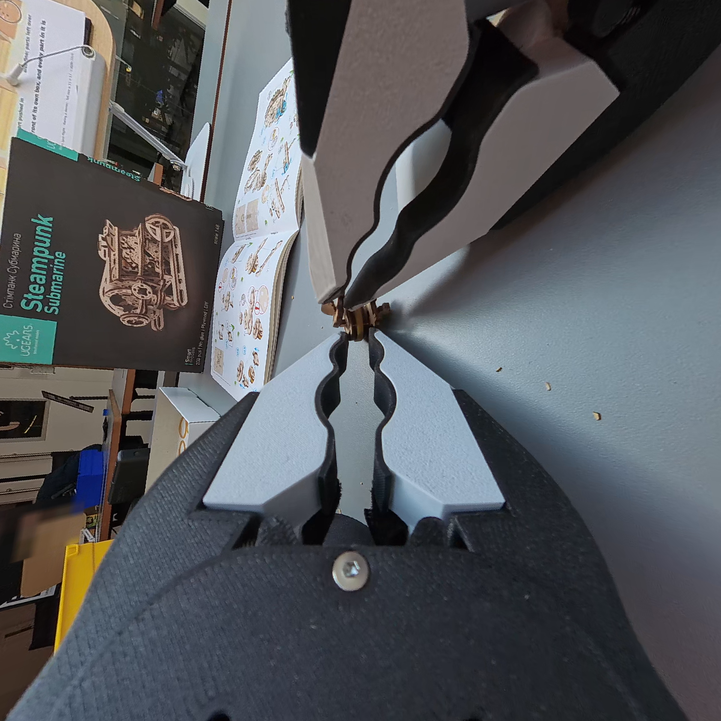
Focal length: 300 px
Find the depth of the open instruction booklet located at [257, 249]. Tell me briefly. I'd estimate 259 mm.
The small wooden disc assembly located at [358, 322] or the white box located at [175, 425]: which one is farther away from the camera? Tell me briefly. Farther: the white box
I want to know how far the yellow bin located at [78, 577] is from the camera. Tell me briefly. Its depth is about 338 mm.
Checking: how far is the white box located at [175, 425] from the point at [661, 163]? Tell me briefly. Looks like 499 mm.
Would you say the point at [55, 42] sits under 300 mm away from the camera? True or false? false
